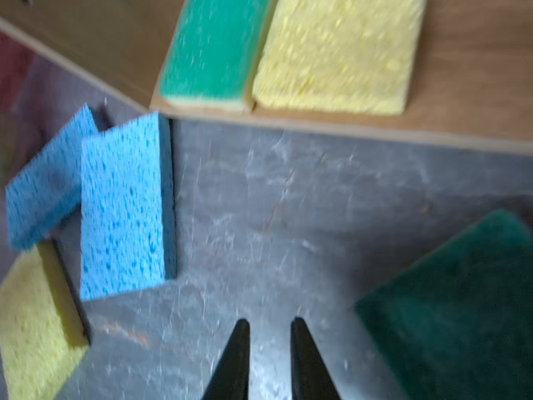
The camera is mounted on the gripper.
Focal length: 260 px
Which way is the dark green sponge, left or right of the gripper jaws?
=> right
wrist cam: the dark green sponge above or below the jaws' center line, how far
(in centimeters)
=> up: 0.8 cm
